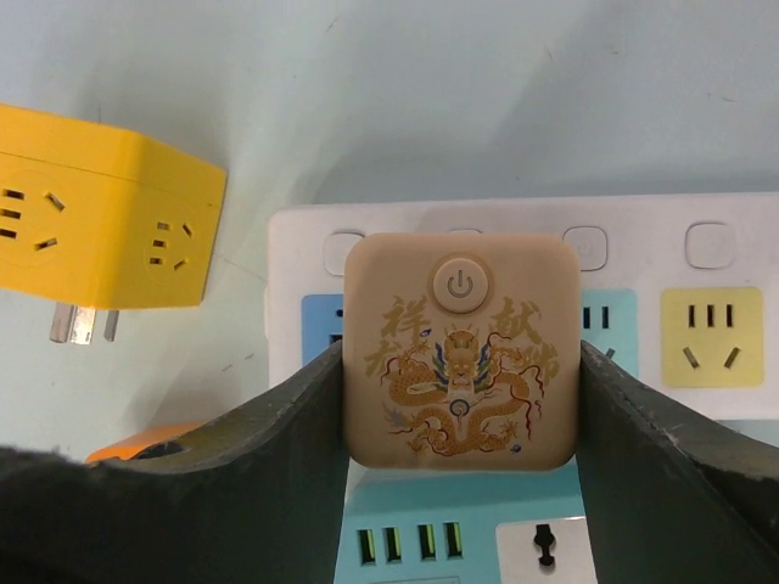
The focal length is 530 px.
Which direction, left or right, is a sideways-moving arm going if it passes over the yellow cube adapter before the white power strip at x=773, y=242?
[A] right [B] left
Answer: [A]
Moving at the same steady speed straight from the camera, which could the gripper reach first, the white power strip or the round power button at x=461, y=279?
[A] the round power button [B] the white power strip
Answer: [A]
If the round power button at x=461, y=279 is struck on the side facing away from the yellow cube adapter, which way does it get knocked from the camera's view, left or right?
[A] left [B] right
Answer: [A]
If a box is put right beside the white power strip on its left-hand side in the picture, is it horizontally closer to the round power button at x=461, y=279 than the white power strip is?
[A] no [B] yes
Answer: [B]
